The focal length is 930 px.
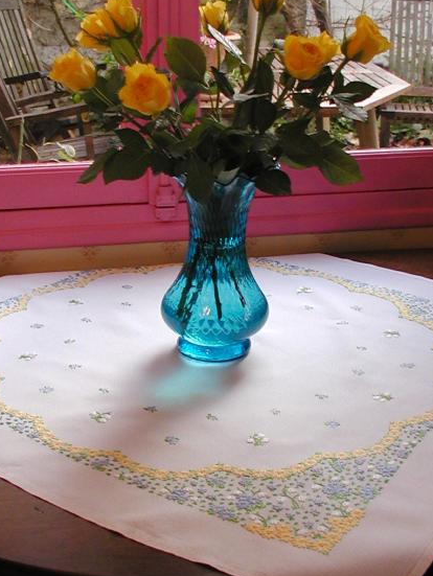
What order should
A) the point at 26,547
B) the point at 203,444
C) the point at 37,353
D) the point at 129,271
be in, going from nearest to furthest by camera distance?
the point at 26,547, the point at 203,444, the point at 37,353, the point at 129,271

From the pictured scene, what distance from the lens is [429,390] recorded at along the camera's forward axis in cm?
134

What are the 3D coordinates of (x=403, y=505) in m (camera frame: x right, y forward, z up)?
(0.21, 1.07, -0.25)

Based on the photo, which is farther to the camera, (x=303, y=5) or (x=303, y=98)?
(x=303, y=5)

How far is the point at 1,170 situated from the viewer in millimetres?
1816

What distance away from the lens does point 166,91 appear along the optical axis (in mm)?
1182

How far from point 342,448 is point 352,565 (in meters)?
0.23

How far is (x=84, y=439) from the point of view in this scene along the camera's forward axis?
3.96 feet

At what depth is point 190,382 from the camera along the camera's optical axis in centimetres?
136

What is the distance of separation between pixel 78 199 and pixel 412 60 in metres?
0.77

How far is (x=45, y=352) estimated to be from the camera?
1462 millimetres

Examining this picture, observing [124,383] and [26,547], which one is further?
[124,383]

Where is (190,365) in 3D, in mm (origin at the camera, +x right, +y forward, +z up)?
(-39, 1420, -118)

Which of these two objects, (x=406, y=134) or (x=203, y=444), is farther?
(x=406, y=134)

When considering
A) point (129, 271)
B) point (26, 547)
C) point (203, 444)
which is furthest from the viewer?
point (129, 271)

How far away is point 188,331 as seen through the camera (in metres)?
1.41

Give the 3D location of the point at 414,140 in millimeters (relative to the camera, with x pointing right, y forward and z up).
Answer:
(429, 2011, 319)

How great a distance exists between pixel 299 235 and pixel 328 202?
0.09m

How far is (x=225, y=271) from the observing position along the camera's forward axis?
138 cm

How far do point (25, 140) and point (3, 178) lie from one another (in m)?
0.11

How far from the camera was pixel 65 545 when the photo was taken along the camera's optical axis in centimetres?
99

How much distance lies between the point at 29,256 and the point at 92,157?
24 centimetres

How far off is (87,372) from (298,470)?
0.40 m
